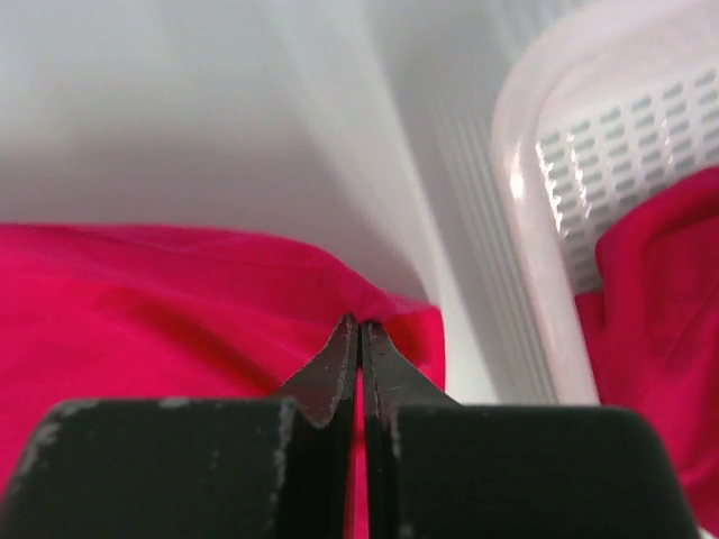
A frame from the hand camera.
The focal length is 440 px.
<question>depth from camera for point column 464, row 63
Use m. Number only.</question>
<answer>0.226</answer>
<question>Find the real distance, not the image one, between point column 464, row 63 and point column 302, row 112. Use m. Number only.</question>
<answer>0.088</answer>
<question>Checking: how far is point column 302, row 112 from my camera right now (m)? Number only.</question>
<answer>0.235</answer>
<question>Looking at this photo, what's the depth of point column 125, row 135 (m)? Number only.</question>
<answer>0.239</answer>
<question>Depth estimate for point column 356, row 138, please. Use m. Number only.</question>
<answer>0.239</answer>
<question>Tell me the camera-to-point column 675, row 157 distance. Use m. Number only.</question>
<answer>0.232</answer>
